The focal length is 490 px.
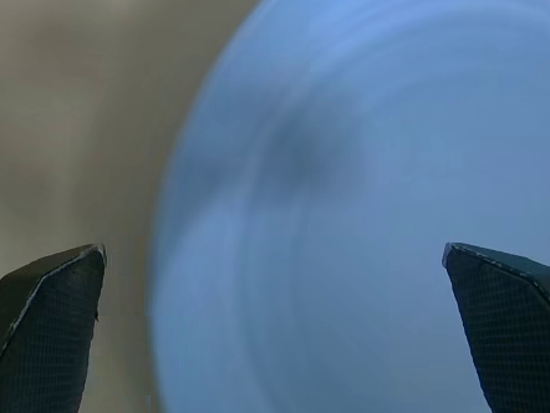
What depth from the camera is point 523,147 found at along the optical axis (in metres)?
0.157

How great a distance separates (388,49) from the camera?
0.144 metres

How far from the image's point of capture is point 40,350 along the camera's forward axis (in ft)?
0.224

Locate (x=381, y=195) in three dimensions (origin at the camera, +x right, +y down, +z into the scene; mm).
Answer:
(30, -3, 146)

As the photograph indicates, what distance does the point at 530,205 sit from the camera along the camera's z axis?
15.8 cm

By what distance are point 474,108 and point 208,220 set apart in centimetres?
8.7

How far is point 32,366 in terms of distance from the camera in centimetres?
6.6

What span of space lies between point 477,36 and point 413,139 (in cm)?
3.7

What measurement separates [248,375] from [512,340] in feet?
0.241

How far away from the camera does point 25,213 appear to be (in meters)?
0.121

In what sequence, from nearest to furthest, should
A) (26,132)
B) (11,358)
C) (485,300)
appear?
1. (11,358)
2. (485,300)
3. (26,132)

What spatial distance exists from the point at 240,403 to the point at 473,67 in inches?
4.68

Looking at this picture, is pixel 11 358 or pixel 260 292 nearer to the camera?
pixel 11 358

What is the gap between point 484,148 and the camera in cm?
15.4

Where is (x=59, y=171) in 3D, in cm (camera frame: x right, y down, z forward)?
(-5.6, -0.9, 12.4)

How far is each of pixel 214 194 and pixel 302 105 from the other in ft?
0.114

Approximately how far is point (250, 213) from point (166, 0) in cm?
6.1

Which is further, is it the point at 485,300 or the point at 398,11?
the point at 398,11

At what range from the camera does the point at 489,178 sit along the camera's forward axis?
15.4 centimetres

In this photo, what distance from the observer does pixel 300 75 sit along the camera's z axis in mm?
137

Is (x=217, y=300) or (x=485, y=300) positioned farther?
(x=217, y=300)

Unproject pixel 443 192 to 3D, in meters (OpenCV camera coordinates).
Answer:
(0.049, -0.004, 0.150)

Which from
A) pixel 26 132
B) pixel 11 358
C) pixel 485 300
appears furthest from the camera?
pixel 26 132
